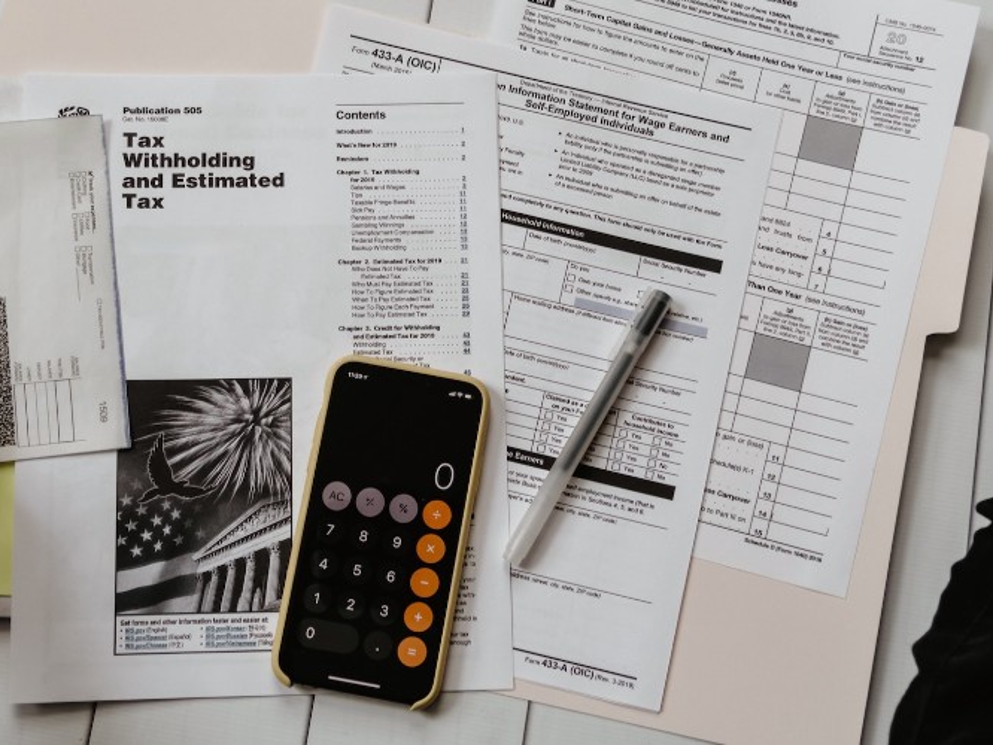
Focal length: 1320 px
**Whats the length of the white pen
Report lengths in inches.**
Approximately 5.4 inches

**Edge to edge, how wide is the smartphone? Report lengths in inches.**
Approximately 2.9 inches

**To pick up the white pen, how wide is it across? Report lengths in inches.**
Approximately 0.4 inches

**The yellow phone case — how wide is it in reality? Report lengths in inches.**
Approximately 2.9 inches

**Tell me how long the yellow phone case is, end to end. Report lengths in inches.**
Approximately 5.9 inches

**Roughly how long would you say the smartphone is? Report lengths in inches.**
Approximately 5.6 inches

